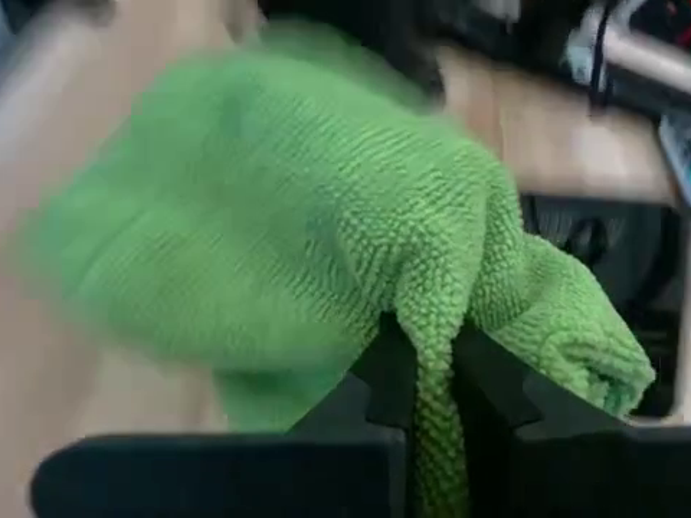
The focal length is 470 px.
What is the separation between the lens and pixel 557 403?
64mm

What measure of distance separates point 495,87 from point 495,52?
0.038 m

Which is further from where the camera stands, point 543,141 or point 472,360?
point 543,141

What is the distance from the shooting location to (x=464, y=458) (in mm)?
79

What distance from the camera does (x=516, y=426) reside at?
61 millimetres

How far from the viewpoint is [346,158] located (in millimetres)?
97

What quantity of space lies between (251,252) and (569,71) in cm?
43.5

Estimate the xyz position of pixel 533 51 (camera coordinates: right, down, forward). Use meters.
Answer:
(0.174, -0.193, 0.418)

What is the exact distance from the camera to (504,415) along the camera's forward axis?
0.211 feet

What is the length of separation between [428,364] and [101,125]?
24.5cm

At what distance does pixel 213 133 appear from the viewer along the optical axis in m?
0.114

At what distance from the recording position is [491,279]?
96 mm

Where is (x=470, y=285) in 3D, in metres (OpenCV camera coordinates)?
(0.025, 0.005, 0.091)

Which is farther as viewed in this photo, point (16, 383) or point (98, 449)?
point (16, 383)

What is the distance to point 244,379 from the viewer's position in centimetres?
11.5

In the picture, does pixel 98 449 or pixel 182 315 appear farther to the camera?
pixel 182 315

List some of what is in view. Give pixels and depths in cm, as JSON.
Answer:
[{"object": "cloth", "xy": [341, 246], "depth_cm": 9.6}]
